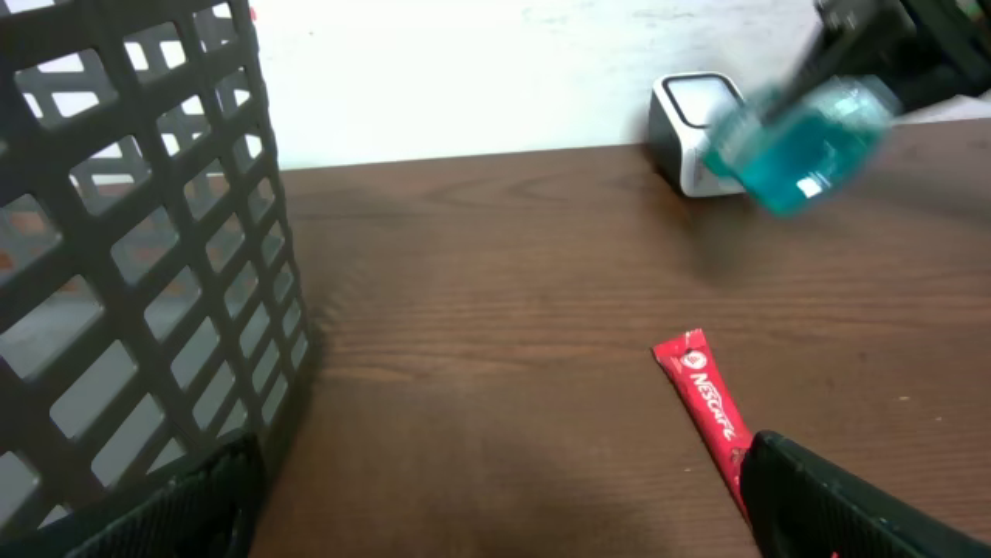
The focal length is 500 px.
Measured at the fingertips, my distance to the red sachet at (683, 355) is 24.7 centimetres.
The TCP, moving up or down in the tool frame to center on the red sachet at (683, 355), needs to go 10.8 centimetres down.
